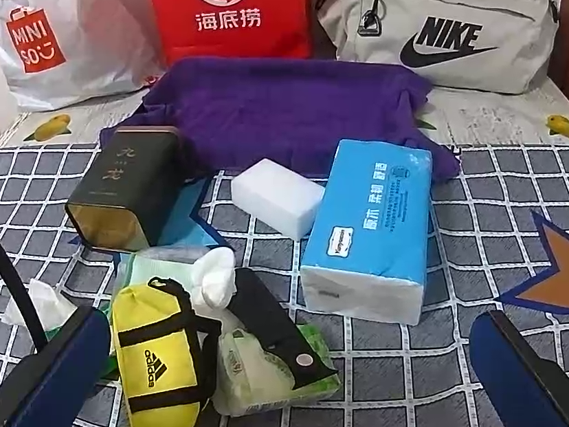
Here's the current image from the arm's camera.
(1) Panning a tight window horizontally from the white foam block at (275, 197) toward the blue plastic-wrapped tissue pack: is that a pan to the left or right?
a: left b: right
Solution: b
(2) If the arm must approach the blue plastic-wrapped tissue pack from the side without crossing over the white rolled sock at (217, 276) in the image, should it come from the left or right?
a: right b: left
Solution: a
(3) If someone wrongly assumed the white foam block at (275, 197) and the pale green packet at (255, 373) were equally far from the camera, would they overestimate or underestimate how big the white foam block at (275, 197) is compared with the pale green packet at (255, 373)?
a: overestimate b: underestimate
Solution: b
